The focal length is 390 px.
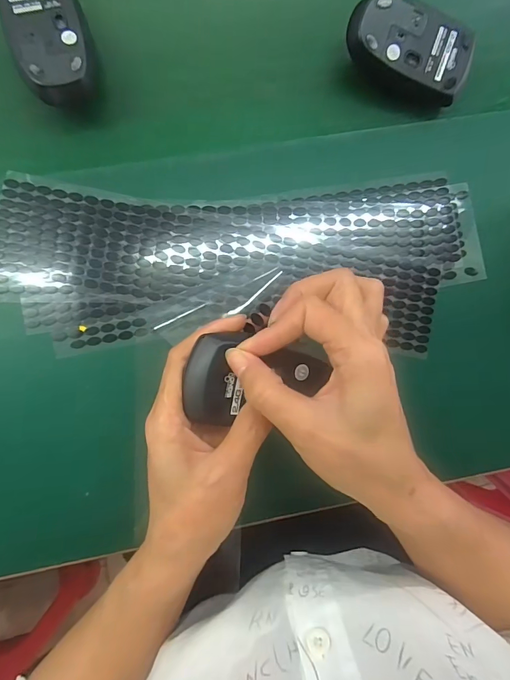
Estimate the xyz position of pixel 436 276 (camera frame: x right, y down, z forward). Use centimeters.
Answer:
(15.0, -5.3, 32.5)

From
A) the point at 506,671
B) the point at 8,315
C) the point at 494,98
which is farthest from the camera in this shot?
the point at 494,98

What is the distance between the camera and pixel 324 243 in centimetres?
31.6

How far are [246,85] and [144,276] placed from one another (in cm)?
18.2

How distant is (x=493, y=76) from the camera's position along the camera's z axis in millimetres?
343

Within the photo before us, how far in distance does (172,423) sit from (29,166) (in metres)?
0.239

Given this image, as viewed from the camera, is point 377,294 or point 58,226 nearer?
point 377,294

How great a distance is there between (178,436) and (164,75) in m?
0.285

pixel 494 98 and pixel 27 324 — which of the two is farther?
pixel 494 98

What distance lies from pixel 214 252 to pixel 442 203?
0.634ft

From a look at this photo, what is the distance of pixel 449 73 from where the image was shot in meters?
0.308

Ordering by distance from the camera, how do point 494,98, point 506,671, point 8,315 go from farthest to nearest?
1. point 494,98
2. point 8,315
3. point 506,671

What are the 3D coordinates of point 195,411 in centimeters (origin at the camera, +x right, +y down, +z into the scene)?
(-3.4, 4.1, 22.5)

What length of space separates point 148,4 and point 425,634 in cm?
46.9

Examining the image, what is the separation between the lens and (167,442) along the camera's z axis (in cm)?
21.6

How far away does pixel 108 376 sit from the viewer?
0.999 ft

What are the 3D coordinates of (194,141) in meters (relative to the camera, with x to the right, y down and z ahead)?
(-0.049, -0.162, 0.317)

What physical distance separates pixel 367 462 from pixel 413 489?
0.102ft

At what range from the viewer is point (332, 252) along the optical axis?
1.039ft

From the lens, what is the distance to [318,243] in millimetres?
315

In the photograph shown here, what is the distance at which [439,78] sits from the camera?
0.308 metres

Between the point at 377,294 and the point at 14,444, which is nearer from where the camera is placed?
the point at 377,294

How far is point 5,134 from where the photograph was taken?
306 mm
